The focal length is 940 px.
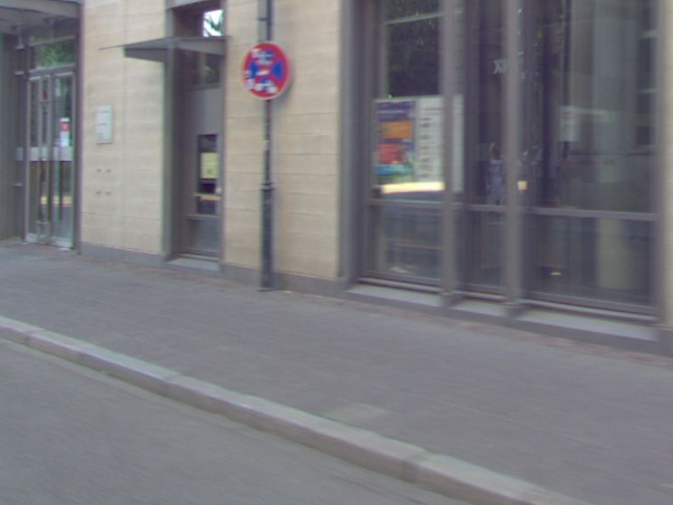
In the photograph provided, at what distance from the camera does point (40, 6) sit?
13.9 m

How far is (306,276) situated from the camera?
32.4 feet

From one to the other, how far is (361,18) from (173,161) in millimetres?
3885

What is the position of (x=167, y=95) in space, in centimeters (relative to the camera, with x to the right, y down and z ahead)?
(-206, -191, 1210)

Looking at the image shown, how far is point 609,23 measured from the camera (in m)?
8.86

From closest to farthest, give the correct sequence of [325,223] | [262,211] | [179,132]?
[325,223] < [262,211] < [179,132]

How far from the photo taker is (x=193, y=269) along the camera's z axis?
11789mm

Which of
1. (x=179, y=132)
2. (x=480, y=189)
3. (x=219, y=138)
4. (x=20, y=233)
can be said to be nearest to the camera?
(x=480, y=189)

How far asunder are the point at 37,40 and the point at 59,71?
3.41ft

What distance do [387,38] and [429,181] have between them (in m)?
1.68

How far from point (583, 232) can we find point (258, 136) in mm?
4002

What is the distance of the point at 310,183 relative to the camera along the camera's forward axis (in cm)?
973

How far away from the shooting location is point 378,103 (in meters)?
9.29

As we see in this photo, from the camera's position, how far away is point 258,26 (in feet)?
33.9

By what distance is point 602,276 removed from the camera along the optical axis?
1108cm

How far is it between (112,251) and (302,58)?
4818mm

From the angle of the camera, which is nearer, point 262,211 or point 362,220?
point 362,220

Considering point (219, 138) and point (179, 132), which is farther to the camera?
point (179, 132)

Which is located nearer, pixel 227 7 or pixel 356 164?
pixel 356 164

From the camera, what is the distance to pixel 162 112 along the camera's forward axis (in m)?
12.2

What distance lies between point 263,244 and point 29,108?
7.36 m

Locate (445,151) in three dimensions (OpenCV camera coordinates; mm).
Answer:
(956, -853, 8265)

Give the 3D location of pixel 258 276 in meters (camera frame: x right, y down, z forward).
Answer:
(-0.81, 0.24, 10.54)
